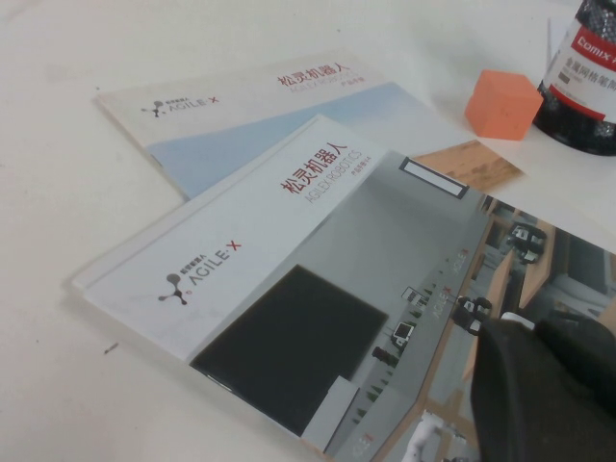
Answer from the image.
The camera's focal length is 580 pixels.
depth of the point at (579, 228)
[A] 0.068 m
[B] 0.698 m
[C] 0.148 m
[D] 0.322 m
D
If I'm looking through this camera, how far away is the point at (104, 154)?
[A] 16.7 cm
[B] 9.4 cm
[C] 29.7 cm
C
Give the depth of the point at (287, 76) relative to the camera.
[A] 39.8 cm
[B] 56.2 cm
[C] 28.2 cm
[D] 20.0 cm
A
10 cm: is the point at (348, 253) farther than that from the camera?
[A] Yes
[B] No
A
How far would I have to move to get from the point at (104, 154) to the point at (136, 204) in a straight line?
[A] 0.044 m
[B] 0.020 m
A
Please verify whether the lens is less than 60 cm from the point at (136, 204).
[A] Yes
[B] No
A
